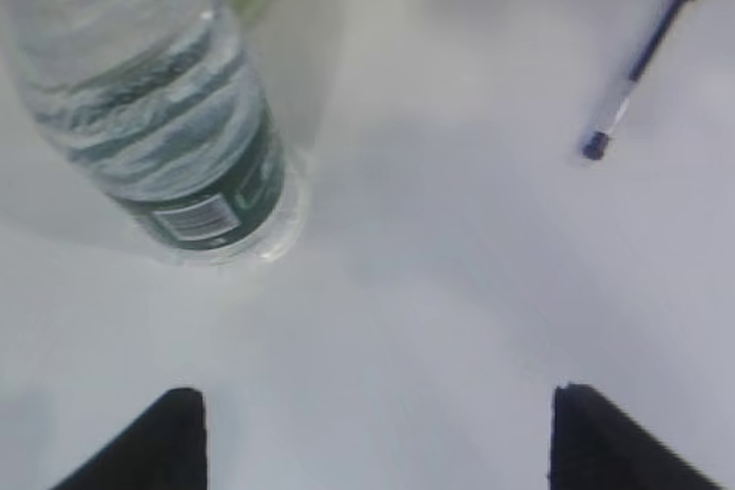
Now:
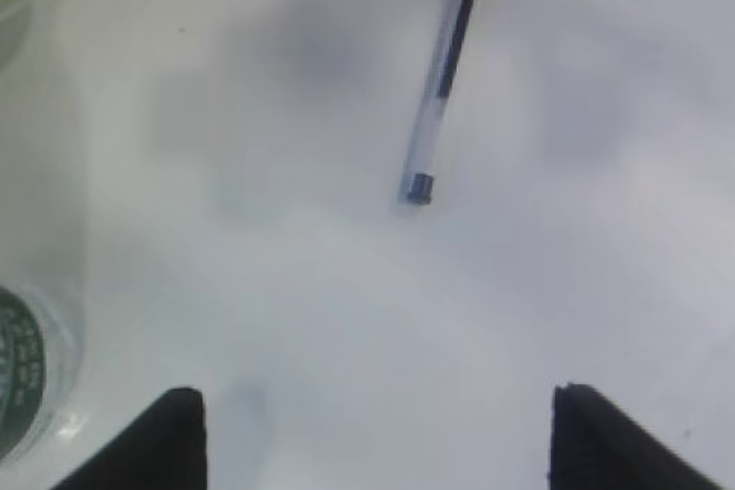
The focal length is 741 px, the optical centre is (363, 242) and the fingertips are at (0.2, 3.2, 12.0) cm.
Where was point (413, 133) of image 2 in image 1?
[601, 101]
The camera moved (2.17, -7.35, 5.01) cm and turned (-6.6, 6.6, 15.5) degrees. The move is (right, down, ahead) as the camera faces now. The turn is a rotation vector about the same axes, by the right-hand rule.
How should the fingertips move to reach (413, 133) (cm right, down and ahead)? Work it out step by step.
In image 1: (601, 101)
Lens distortion: small
With the camera's turn undone = (601, 101) rotated by (6.6, -6.6, -15.5) degrees = (459, -32)
Parallax in y = -32 - 133 = -165 px
Pixels from centre = -32 - 242 = -274 px
Depth = (focal length * move down - pixels from centre * move ahead) / parallax = (741 * (-7.35) - (-274) * 5.01) / (-165) = (-5446.35 - (-1372.74)) / (-165) = -4073.61 / (-165) = 24.7 cm
Right of the camera = (x - centre x) * depth / focal length = (413 - 363) * 24.7 / 741 = 1.7 cm
Down from the camera = (y - centre y) * depth / focal length = (133 - 242) * 24.7 / 741 = -3.6 cm
From the fingertips = (right, down, depth) - fingertips = (1.7, -3.6, 24.7) - (0.2, 3.2, 12.0) = (1.5, -6.8, 12.7) cm
Would the fingertips close on that exact spot? no
